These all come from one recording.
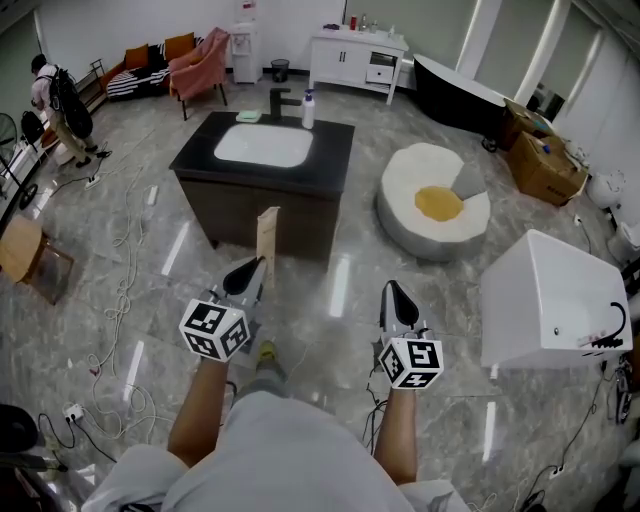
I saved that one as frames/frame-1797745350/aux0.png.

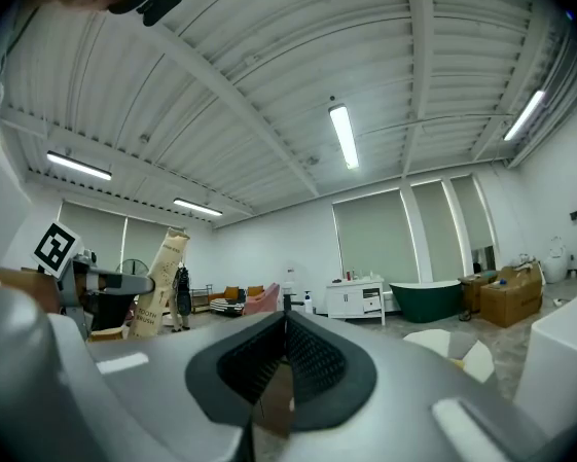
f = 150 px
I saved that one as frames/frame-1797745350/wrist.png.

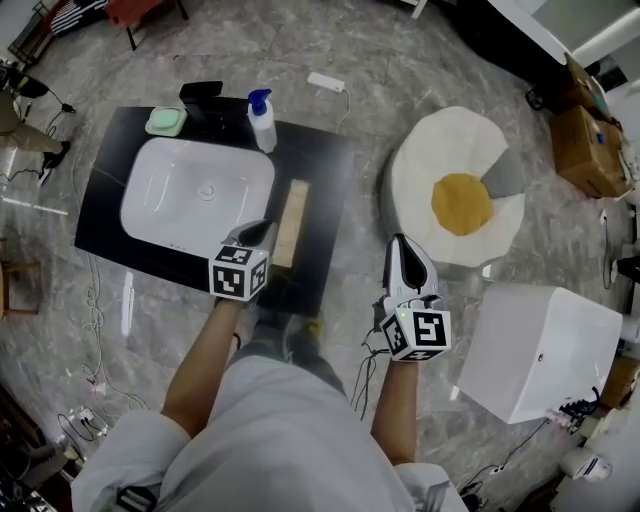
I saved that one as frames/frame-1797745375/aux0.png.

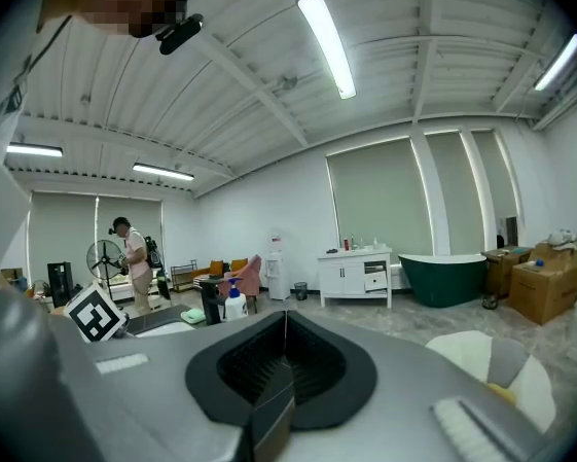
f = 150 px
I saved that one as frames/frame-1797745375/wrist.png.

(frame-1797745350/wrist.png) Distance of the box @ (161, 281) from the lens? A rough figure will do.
0.2 metres

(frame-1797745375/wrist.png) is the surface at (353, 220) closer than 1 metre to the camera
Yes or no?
no

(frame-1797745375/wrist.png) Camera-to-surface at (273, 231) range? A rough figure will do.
2.8 metres

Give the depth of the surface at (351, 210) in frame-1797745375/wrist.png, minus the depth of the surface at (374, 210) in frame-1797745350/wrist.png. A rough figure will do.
-0.6 metres

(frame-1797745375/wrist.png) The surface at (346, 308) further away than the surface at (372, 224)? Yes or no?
no

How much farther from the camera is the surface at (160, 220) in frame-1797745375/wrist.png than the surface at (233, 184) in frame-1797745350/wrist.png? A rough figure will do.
0.6 metres

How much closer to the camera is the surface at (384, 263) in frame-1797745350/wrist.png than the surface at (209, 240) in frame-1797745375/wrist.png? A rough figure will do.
1.3 metres

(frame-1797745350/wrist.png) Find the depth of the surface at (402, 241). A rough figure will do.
2.7 metres

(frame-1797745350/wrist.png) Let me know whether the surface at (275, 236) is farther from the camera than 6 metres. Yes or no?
no

